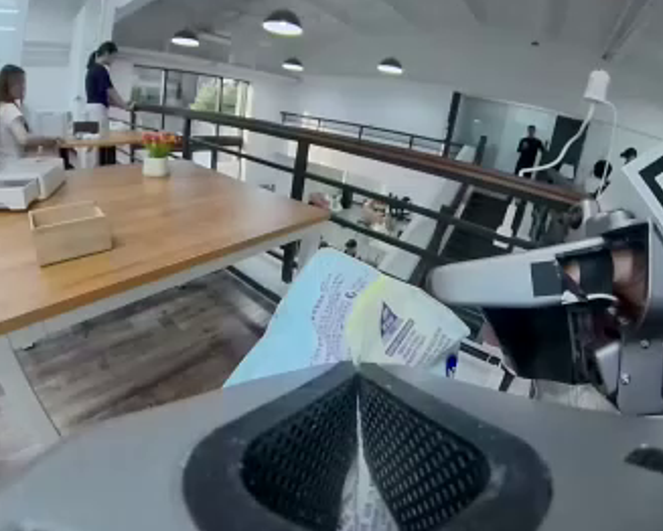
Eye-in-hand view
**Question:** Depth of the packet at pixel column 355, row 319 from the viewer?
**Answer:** about 5.1 inches

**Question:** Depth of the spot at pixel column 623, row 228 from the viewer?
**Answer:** about 5.0 inches

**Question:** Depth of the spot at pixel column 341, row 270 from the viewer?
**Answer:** about 5.8 inches

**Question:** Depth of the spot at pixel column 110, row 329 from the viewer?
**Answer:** about 54.8 inches

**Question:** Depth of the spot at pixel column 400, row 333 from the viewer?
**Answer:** about 5.2 inches

